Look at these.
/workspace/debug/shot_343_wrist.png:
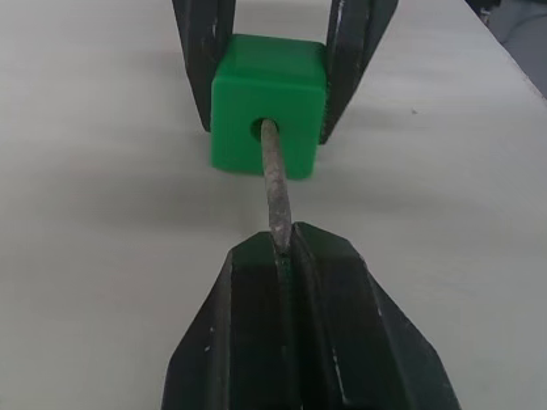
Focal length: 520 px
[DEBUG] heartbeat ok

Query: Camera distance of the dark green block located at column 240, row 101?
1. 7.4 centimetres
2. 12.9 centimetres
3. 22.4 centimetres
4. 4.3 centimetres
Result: 2
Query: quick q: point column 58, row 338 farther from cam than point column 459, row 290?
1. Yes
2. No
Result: 2
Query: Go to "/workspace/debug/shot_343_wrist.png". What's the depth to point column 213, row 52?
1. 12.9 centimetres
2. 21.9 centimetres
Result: 1
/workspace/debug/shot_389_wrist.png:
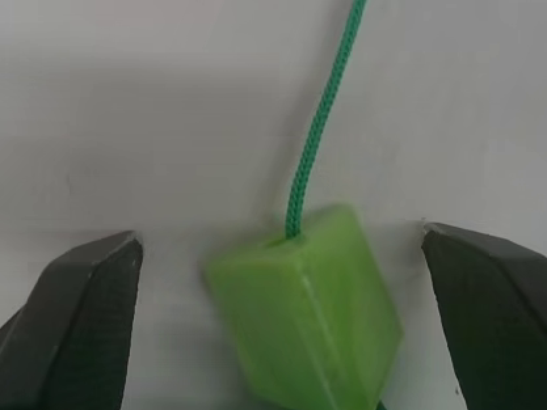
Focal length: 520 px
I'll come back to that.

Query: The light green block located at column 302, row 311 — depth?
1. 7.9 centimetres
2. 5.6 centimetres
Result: 1
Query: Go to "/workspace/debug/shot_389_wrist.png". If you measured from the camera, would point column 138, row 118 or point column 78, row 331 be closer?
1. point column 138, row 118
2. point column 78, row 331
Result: 2
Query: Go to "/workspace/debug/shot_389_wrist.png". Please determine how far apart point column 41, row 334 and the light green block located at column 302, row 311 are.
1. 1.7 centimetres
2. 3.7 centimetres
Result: 2
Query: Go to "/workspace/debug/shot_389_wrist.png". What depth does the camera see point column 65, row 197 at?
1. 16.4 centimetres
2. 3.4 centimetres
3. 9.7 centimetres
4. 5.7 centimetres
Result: 3
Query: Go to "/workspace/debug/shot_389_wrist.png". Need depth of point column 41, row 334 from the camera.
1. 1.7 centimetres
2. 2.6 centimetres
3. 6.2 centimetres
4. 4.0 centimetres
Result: 3
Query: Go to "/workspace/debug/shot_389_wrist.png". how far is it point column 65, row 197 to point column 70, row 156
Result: 0.8 centimetres.
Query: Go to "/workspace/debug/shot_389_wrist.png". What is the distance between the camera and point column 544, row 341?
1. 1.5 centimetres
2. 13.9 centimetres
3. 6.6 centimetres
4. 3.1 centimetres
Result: 3
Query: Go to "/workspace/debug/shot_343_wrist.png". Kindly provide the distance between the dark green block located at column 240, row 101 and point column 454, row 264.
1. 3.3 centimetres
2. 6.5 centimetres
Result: 2
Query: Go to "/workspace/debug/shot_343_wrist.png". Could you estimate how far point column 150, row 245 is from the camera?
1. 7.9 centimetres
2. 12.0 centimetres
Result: 2
